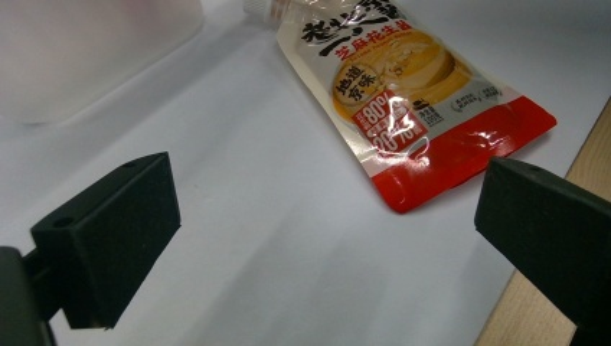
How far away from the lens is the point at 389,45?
6.58 inches

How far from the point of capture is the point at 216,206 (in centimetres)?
14.9

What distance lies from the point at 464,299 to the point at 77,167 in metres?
0.197

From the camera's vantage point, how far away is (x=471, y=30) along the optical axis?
0.634 ft

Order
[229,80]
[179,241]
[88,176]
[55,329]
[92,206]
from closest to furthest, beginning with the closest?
[92,206] → [55,329] → [179,241] → [88,176] → [229,80]

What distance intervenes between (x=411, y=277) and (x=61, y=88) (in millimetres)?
201

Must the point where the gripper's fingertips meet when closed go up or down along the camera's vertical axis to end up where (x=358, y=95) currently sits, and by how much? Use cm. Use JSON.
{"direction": "up", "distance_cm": 4.1}

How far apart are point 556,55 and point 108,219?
23.2 cm

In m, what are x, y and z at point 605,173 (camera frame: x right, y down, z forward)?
(0.137, 0.000, 0.142)

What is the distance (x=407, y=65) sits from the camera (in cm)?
15.9

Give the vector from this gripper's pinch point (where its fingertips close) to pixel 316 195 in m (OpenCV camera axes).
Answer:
(-0.005, 0.008, 0.036)

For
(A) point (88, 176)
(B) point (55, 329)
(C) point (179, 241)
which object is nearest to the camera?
(B) point (55, 329)

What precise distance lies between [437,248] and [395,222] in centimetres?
2.0

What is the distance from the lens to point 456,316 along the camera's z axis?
0.119m

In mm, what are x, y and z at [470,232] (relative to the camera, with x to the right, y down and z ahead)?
(71, 26, 134)

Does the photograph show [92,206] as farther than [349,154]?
No

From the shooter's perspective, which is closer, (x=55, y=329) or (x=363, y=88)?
(x=55, y=329)

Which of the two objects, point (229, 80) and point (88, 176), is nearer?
point (88, 176)

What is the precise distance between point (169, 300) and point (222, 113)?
0.099 metres

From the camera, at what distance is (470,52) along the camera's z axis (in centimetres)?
18.4

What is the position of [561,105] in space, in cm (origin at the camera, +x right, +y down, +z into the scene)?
(13.4, -3.5, 16.2)

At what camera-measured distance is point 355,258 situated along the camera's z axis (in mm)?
132

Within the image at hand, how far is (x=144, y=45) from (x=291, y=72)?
9.0 cm

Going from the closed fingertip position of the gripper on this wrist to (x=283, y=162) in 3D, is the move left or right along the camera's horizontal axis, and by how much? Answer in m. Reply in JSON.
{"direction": "left", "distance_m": 0.021}

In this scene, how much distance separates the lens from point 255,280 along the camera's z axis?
13.1 cm

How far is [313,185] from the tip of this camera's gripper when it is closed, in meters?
0.040

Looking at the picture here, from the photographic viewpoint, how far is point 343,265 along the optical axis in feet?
0.430
